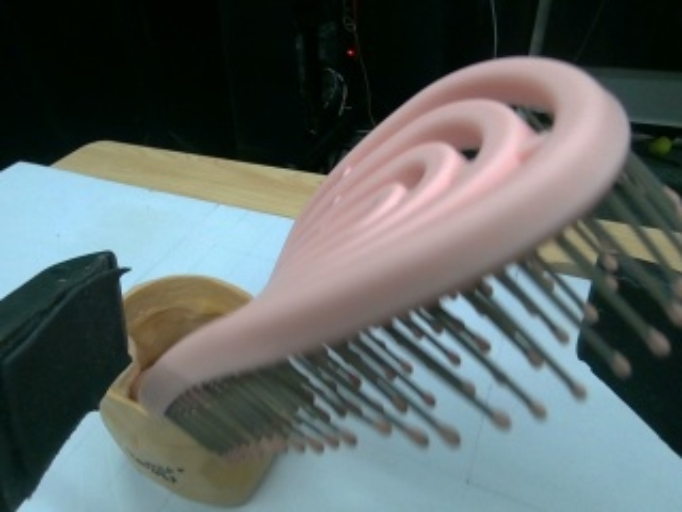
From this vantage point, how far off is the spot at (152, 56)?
About 133.2cm.
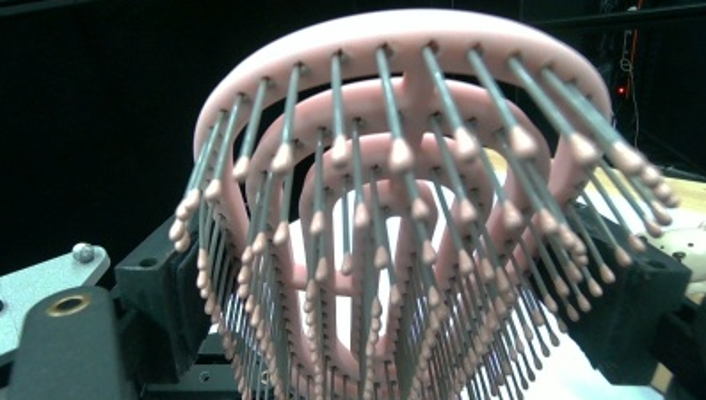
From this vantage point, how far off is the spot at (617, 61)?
About 166.2cm.
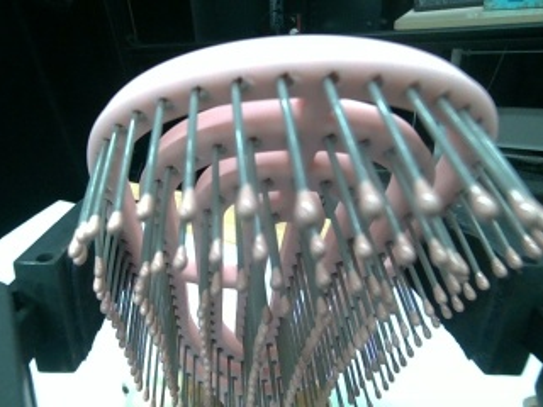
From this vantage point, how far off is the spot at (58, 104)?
About 116.1cm.
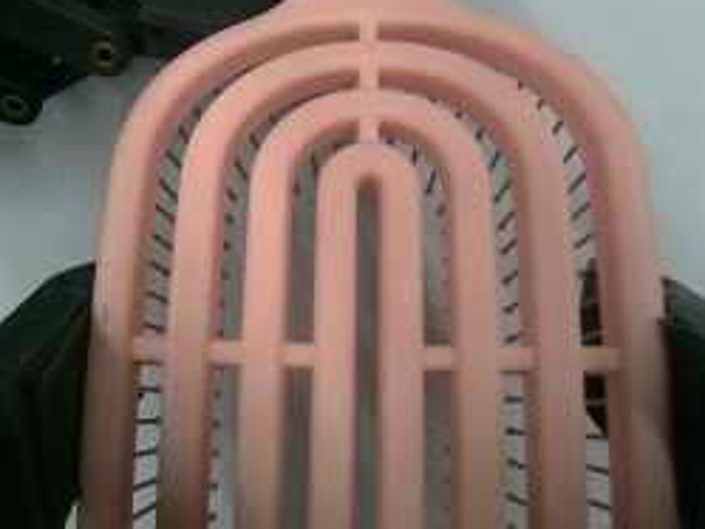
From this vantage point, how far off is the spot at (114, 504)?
About 7.1cm.
